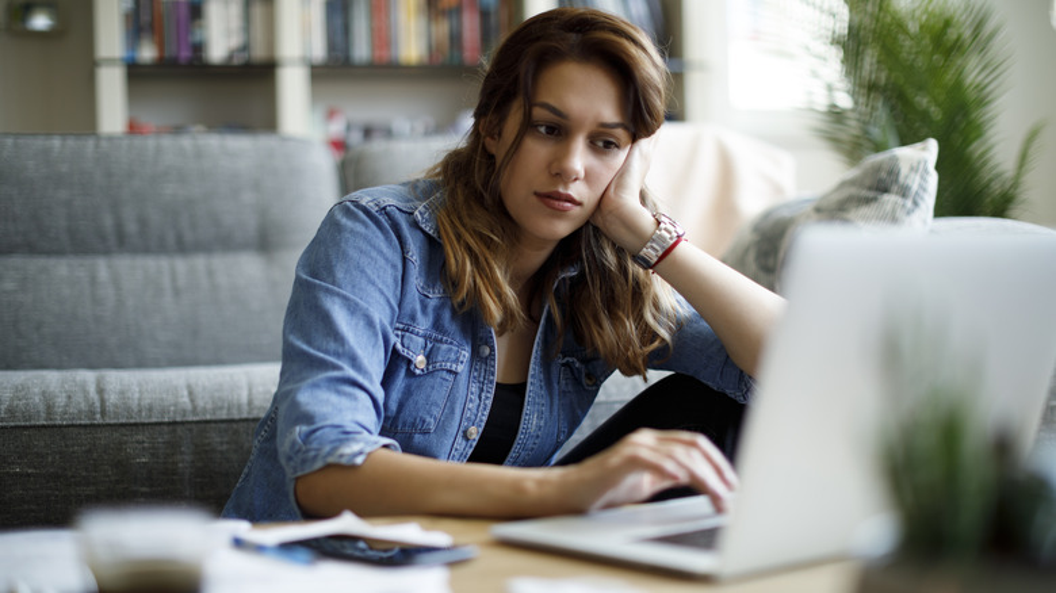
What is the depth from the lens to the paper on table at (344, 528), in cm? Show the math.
Edges: (235, 534), (451, 537)
Actual span across the view ≈ 14.9 cm
Span in the image = √((451 − 235)² + (537 − 534)²) = 216 px
Focal length ≈ 1030 px
Depth = focal length × actual span ÷ span in the image = 1030 × 14.9 ÷ 216 = 71.1 cm
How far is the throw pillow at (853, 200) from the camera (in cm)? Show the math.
Edges: (724, 262), (937, 173)
Actual span across the view ≈ 36.1 cm
Span in the image = √((937 − 724)² + (262 − 173)²) = 231 px
Depth = focal length × actual span ÷ span in the image = 1030 × 36.1 ÷ 231 = 161.0 cm
